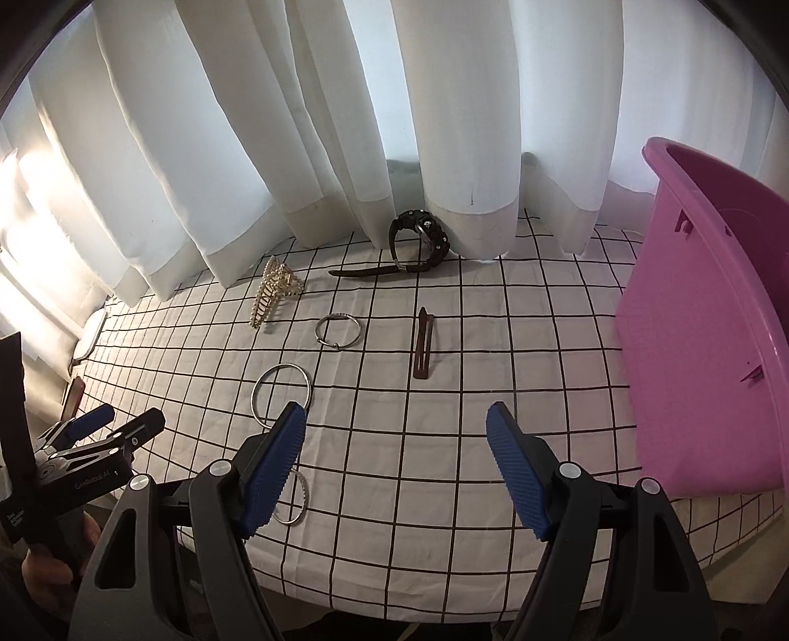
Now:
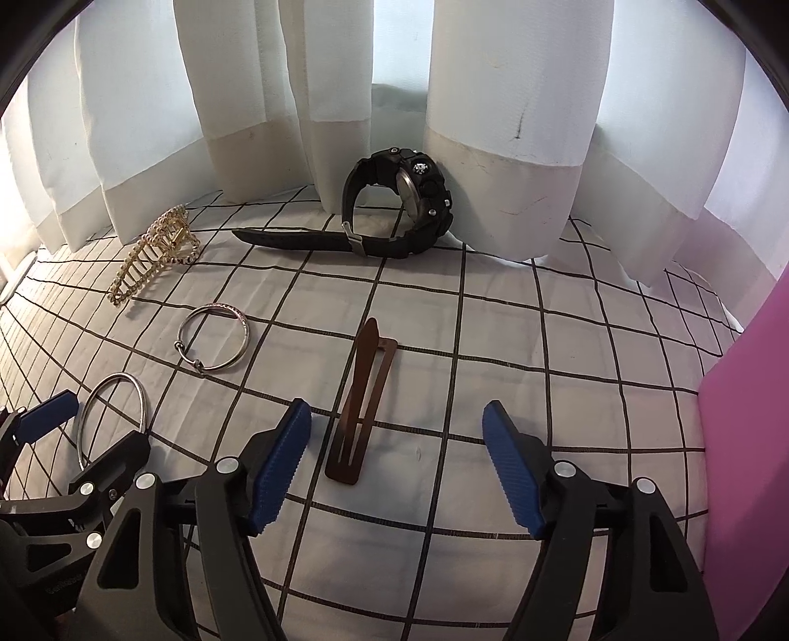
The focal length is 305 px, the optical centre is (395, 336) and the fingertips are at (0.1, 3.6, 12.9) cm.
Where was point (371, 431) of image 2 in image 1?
[430, 355]
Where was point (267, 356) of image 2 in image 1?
[372, 333]
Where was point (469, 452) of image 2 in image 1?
[474, 356]
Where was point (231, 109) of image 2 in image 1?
[298, 193]
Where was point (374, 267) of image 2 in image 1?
[413, 279]
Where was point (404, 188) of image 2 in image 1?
[420, 233]
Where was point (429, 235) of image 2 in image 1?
[439, 257]
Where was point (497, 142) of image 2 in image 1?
[462, 207]
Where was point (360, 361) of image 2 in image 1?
[421, 327]
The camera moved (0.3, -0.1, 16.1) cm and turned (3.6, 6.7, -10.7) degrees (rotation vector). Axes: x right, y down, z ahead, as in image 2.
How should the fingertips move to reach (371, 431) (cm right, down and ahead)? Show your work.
In image 1: (430, 355)
Lens distortion: too large to triangulate
Estimated depth ≈ 11.8 cm
Right of the camera = (x - centre x) × depth / focal length = (371 - 395) × 11.8 / 305 = -0.9 cm
Down from the camera = (y - centre y) × depth / focal length = (431 - 336) × 11.8 / 305 = 3.7 cm
From the fingertips = (right, down, depth) - fingertips = (-0.9, 3.7, 11.8) - (0.1, 3.6, 12.9) = (-1.0, 0.1, -1.1) cm
Would the fingertips close on that exact spot? yes
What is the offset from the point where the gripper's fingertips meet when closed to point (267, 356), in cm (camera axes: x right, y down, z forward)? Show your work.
In image 1: (372, 333)
Lens distortion: too large to triangulate
Estimated depth ≈ 13.7 cm
Right of the camera ≈ -6.2 cm
Down from the camera ≈ 0.9 cm
From the fingertips = (right, down, depth) - fingertips = (-6.2, 0.9, 13.7) - (0.1, 3.6, 12.9) = (-6.3, -2.7, 0.8) cm
Would the fingertips close on that exact spot? no
